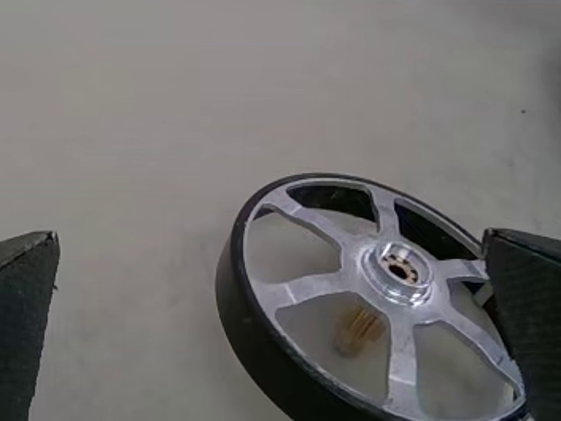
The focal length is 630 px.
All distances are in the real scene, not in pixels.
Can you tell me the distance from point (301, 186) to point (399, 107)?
66mm

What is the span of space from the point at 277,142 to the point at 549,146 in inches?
3.13

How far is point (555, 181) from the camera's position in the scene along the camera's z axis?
182 millimetres

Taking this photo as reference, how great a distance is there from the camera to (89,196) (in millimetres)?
157

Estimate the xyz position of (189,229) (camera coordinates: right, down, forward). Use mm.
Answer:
(-22, 5, 153)

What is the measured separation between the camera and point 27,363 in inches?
3.15

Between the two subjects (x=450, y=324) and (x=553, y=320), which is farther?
(x=450, y=324)

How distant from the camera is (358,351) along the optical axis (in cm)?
13.5

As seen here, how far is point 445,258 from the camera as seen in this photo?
0.149 meters

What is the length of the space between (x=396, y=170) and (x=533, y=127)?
4.9cm

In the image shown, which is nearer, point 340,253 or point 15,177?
point 340,253

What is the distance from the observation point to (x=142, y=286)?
0.141 metres

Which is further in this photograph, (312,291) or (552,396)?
(312,291)

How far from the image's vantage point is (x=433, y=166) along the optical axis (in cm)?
18.0

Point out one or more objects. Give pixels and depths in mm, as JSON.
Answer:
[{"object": "spoked rotor", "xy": [377, 316], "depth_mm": 121}]

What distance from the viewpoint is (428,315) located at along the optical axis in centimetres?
12.2

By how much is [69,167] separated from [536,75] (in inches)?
5.86

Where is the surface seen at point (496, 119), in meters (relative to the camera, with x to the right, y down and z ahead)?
(0.064, -0.027, 0.196)
